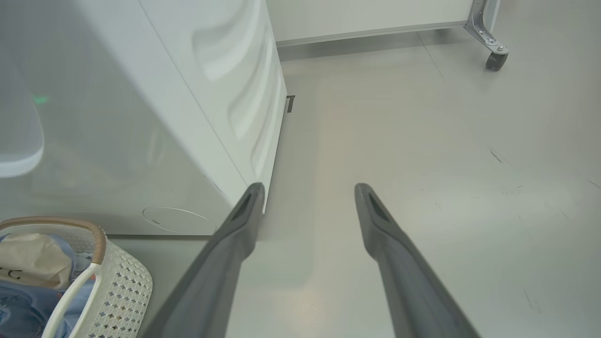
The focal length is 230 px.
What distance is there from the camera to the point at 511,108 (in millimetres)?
560

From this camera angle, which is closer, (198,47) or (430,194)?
(198,47)

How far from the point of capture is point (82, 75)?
0.17 meters

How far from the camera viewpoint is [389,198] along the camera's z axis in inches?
18.00

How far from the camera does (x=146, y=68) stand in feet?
0.60

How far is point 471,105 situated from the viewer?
1.936ft

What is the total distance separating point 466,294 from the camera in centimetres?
33.1

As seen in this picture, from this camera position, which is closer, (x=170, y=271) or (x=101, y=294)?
(x=101, y=294)

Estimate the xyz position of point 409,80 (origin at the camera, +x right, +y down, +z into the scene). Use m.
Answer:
(0.344, -0.338, 0.715)

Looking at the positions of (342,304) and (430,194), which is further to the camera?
(430,194)

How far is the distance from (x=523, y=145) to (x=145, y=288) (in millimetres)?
799

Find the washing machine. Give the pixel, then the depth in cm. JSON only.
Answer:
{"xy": [225, 84], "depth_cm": 31.7}

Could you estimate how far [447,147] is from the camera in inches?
20.30

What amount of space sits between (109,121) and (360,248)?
0.38 m

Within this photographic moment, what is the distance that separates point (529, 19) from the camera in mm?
869

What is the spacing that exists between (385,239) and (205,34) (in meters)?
0.31

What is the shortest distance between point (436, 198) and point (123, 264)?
1.802 ft

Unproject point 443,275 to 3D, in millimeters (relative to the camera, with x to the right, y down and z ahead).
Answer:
(224, 136, 353)
